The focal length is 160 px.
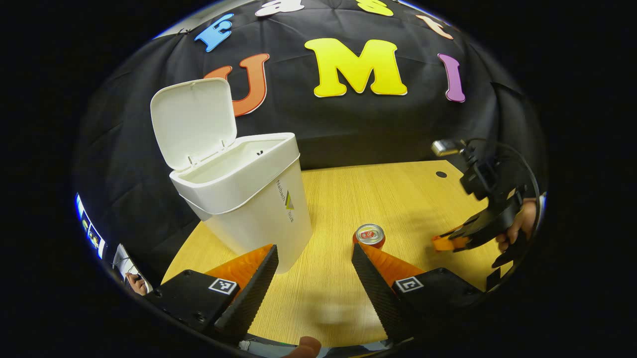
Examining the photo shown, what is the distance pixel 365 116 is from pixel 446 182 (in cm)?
43.6

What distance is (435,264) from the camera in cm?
24.9

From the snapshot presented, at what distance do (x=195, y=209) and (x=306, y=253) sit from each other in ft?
0.879

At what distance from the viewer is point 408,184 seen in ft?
1.690

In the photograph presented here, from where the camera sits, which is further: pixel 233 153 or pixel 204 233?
pixel 204 233

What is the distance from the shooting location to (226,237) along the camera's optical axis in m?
0.213

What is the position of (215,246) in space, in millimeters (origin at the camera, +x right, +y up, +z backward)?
(-308, -217, -376)

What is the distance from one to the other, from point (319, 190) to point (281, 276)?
1.161ft

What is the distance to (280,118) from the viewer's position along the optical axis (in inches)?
19.89

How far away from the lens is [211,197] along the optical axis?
0.146 metres

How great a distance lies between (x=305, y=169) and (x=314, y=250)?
1.363 feet

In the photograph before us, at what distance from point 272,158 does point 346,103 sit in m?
0.399

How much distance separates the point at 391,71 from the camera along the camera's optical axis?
370 millimetres

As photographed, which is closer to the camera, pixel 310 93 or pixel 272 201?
pixel 272 201

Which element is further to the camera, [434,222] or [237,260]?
[434,222]

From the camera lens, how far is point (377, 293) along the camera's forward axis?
0.246 feet

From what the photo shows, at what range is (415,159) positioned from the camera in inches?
23.92

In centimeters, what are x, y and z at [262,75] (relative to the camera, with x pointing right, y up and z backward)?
(-19.3, 43.4, -41.4)

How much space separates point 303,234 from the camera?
0.343m

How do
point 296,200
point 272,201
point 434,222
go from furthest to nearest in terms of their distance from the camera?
point 434,222 → point 296,200 → point 272,201

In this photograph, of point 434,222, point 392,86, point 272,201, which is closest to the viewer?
point 272,201

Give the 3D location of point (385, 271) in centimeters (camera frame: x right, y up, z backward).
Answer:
(4.8, -7.0, -8.8)

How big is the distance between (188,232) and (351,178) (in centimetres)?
89.8
